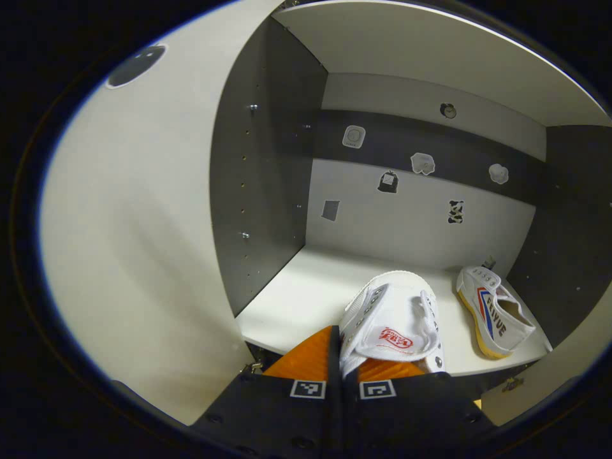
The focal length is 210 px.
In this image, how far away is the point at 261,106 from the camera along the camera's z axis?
0.569ft

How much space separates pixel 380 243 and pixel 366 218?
0.07 meters

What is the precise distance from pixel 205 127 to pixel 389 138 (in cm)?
31.2

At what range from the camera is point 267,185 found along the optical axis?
0.24m

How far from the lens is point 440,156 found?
0.29 metres

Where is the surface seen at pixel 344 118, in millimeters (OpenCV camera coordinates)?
(63, -238, 326)

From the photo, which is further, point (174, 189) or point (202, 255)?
point (202, 255)

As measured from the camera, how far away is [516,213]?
248 millimetres

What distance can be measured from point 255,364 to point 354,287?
0.702ft

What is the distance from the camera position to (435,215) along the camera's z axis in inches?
12.95

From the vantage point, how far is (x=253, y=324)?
0.23 meters

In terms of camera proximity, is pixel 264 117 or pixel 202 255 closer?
pixel 202 255

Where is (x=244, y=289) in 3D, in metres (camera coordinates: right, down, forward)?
(-0.080, 0.084, 0.242)

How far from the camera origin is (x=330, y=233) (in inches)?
16.77

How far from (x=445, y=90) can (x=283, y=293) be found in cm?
50.4

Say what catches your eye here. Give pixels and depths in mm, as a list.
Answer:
- shoe cabinet (266, 191): 247 mm
- white shelf (311, 299): 282 mm

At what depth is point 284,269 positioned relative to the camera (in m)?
0.35

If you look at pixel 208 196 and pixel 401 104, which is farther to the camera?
pixel 401 104
